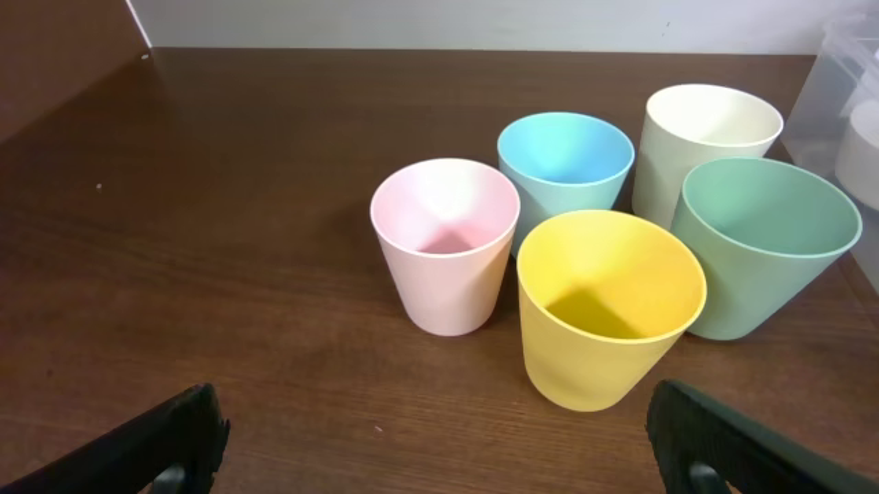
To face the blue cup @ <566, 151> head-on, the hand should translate 8 cm to the right and 0 cm up.
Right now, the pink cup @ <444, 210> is 18 cm from the gripper tips.
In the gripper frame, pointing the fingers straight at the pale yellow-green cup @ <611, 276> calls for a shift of 9 cm to the right and 4 cm down.
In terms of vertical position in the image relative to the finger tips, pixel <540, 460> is further down.
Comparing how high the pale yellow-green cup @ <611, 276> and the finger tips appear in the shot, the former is higher.
